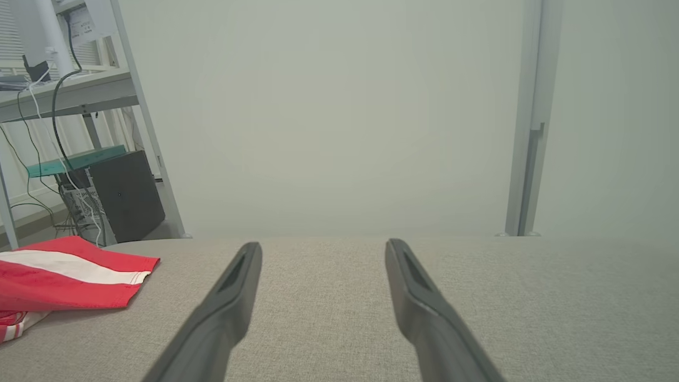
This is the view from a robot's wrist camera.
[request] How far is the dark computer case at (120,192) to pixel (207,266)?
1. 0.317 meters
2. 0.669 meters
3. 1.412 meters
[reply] 3. 1.412 meters
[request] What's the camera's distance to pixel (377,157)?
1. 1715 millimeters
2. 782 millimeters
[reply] 2. 782 millimeters
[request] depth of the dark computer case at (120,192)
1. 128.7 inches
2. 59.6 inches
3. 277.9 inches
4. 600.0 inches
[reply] 2. 59.6 inches
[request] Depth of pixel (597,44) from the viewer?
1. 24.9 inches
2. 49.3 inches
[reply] 1. 24.9 inches
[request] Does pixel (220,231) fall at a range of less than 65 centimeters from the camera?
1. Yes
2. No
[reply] 2. No
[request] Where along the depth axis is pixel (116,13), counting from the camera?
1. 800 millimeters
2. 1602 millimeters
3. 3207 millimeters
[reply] 1. 800 millimeters
